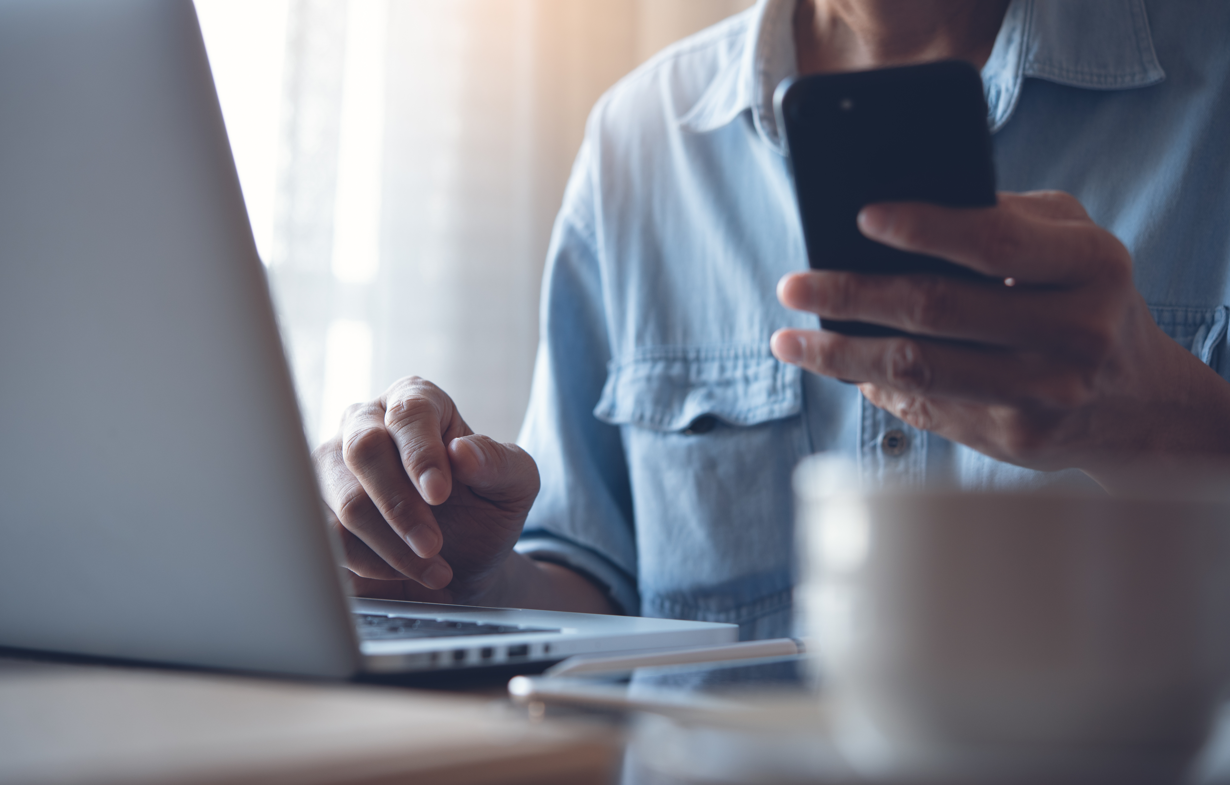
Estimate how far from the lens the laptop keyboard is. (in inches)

18.7 in

